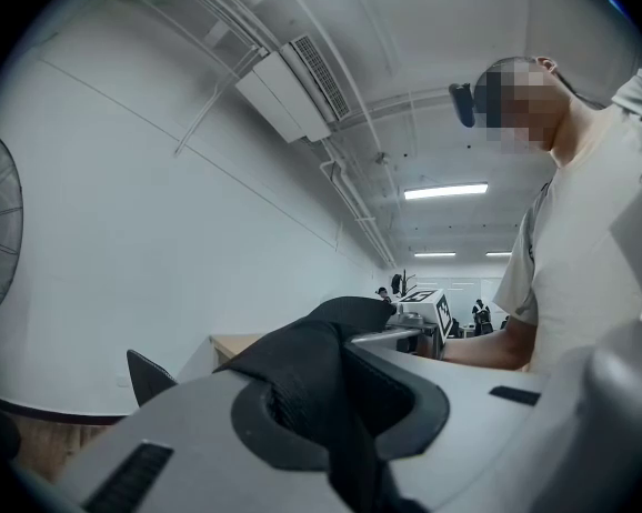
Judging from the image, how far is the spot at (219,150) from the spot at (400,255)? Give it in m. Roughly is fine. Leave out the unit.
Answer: 5.84
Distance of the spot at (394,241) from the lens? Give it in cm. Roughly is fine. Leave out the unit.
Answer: 563
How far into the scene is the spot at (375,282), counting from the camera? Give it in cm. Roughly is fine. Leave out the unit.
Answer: 520
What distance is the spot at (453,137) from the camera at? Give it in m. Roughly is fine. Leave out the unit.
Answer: 1.81
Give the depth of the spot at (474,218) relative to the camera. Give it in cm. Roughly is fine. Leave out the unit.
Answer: 348
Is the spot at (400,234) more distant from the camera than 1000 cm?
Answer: No.
